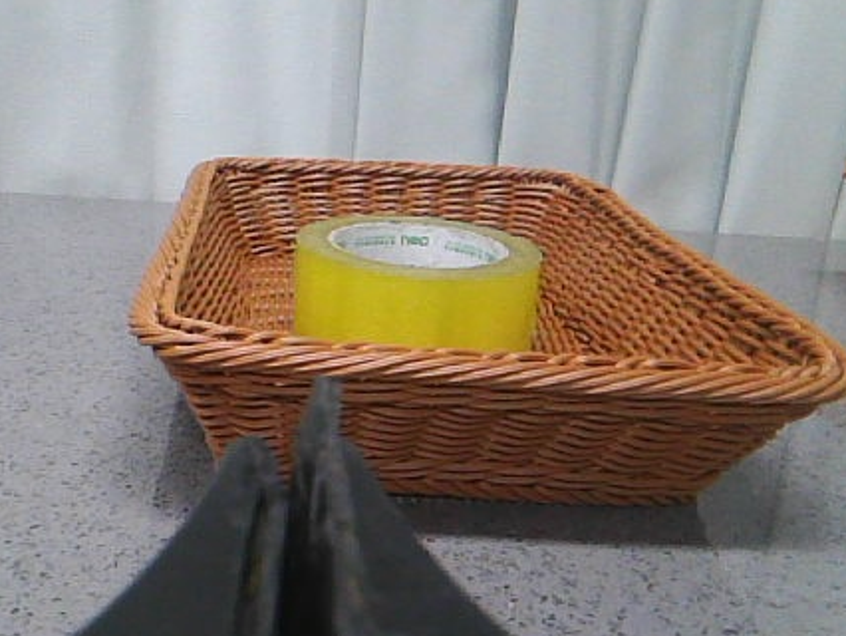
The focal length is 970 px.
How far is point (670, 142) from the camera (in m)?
0.790
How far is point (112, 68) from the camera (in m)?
0.754
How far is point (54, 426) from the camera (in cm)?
38.6
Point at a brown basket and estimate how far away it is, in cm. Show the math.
Location: (499, 422)
Opposite edges: (132, 312), (844, 351)
Size in pixels = sqrt((844 - 132)**2 + (351 - 312)**2) = 713 px
Real size ~ 23.7 cm
Distance from the camera = focal length * real size / size in pixels = 970 * 23.7 / 713 = 32.2 cm
